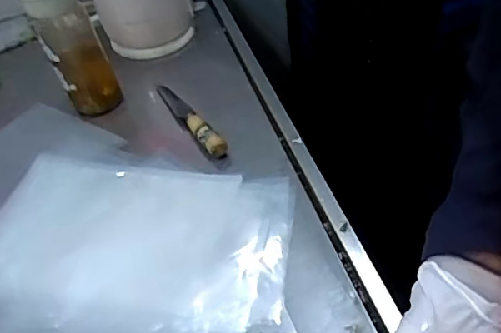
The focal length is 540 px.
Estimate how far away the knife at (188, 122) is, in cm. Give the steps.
Edges: (157, 86), (225, 158)
Real size across the view ≈ 14.3 cm
Apparent size = √((225 - 157)² + (158 - 86)²) = 99 px
Depth = focal length · real size / apparent size = 540 · 14.3 / 99 = 78.0 cm
